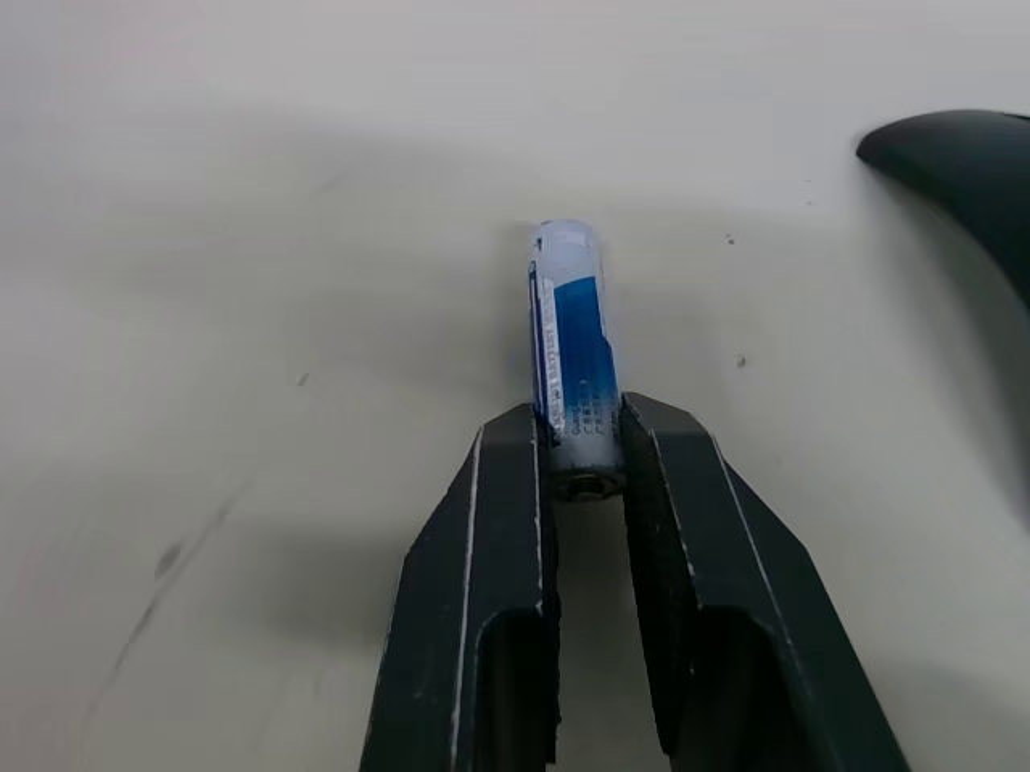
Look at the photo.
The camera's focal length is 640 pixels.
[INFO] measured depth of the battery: 99 millimetres
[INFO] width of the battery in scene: 12 millimetres
